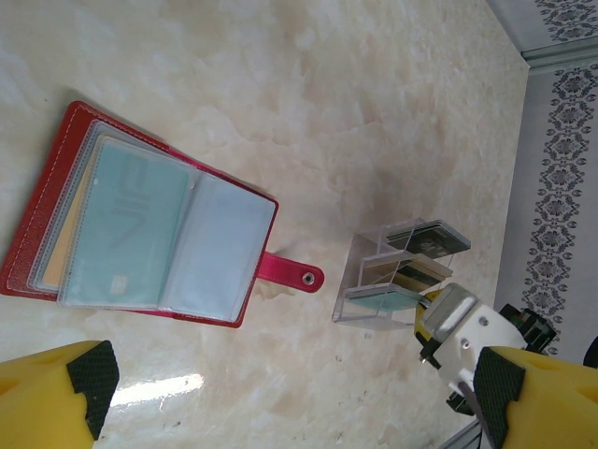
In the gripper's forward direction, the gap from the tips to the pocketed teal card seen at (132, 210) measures 12.6 centimetres.
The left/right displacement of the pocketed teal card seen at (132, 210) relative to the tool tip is 9.5 centimetres left.
